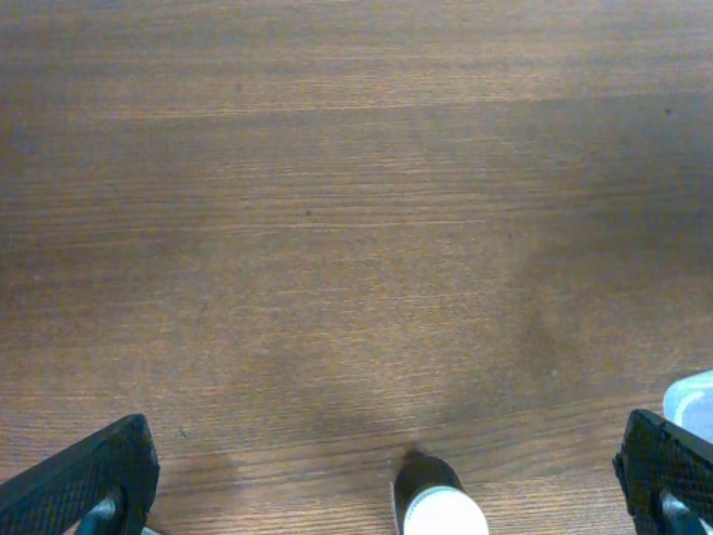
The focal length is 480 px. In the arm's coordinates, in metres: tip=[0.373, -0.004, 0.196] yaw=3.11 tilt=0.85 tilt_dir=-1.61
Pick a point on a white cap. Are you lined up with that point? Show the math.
White cap: at (444, 513)
Going straight down, the gripper lands at: (386, 461)
Gap right in the picture ≈ 0.022 m
Gap up in the picture ≈ -0.019 m
Picture right, in the arm's axes = (cos(yaw), sin(yaw)) = (cos(3.11), sin(3.11)) = (-1.000, 0.032)
Picture up, in the arm's axes = (-sin(yaw), cos(yaw)) = (-0.032, -1.000)
Move = gap right * picture right + gap up * picture up = 0.022 * (-1.000, 0.032) + (-0.019) * (-0.032, -1.000) = (-0.021, 0.020) m
Target = tip + move = (0.373, -0.004) + (-0.021, 0.020) = (0.352, 0.016) m
Distance to move = sqrt((-0.021)^2 + 0.020^2) = 0.029 m
Lined up (within 0.02 m)? 0.029 >= 0.02, so no
